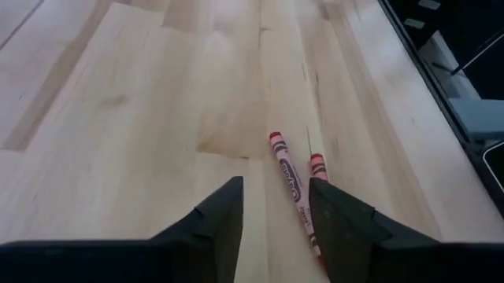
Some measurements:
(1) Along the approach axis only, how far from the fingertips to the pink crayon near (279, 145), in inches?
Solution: 2.4 inches
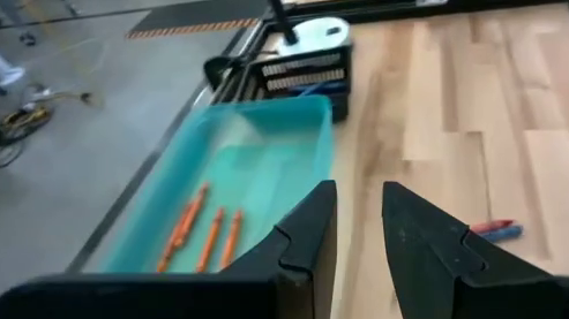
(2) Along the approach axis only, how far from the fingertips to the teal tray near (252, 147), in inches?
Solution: 14.3 inches
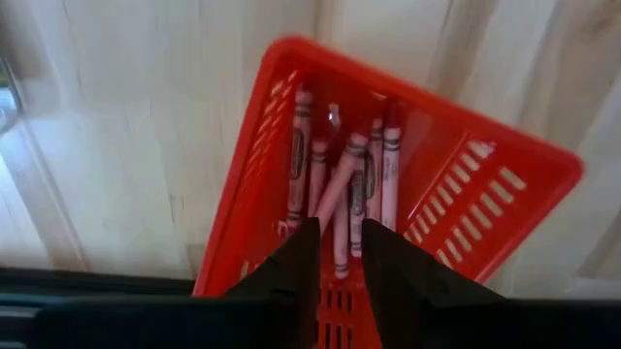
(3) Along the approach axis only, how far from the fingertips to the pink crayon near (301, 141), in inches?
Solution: 2.0 inches
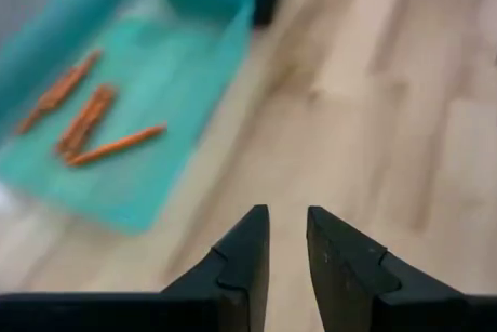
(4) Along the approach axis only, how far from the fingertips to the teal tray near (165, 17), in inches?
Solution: 13.4 inches
